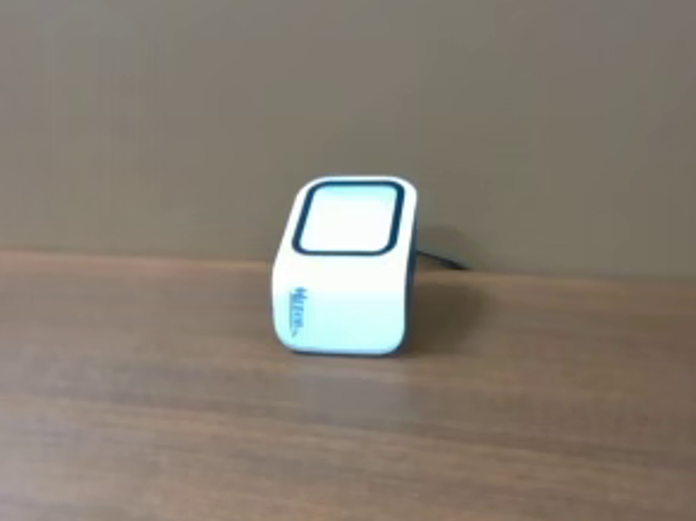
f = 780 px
(1) i need the depth for pixel (577, 381)
Use millimeters. No need to be exact. Digits only.
Solution: 476
(2) From pixel (295, 338), how far is pixel (663, 259) in millimeters? No need to be exact. Digits only.
Solution: 292
(3) what is distance of pixel (556, 307) to the camera
Use millimeters. No need to be exact. Digits only.
Solution: 572
(4) How much distance separates the camera from pixel (431, 476) in millimeters? No need to be exact. Digits only.
Solution: 397
(5) Which of pixel (663, 259) or pixel (63, 249) is the shorter distance from the camera?
Solution: pixel (663, 259)
(6) Measure how far pixel (63, 249) and pixel (431, 476) are from each other. Use millimeters. No need to be exact. Digits only.
Solution: 486
(7) the depth at pixel (295, 338) in millimeters? No need to be exact. Digits only.
Solution: 525
(8) Depth reading at pixel (405, 192) in millimeters? No need to be exact. Digits only.
Solution: 567
